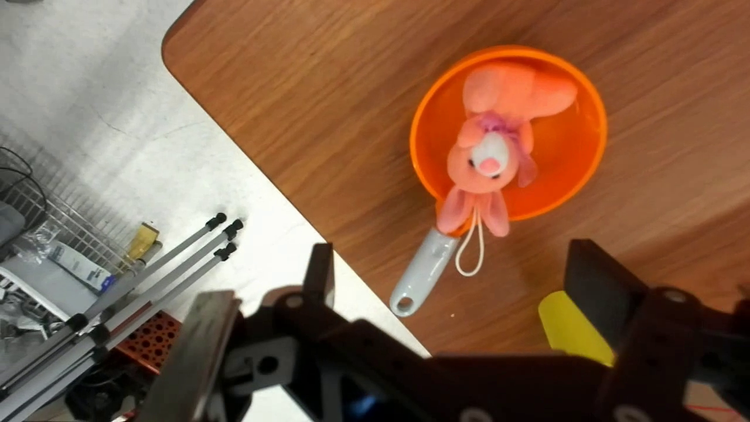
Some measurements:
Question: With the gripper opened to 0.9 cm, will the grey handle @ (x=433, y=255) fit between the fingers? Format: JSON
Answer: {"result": false}

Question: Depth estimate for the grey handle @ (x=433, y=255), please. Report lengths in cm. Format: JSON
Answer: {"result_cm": 25.2}

